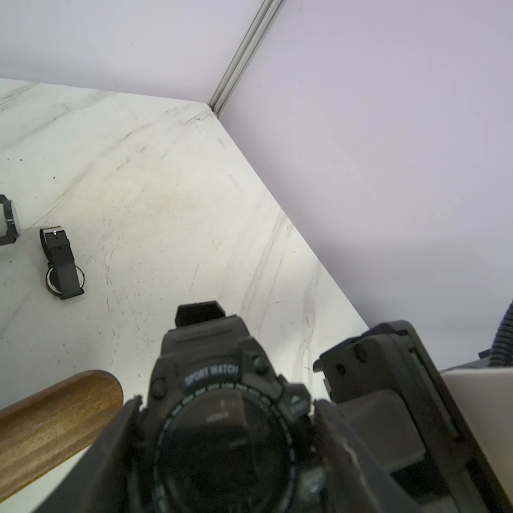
Is the gap between the fingertips and the black sport watch at <216, 426> smaller than 3.7 centimetres?

Yep

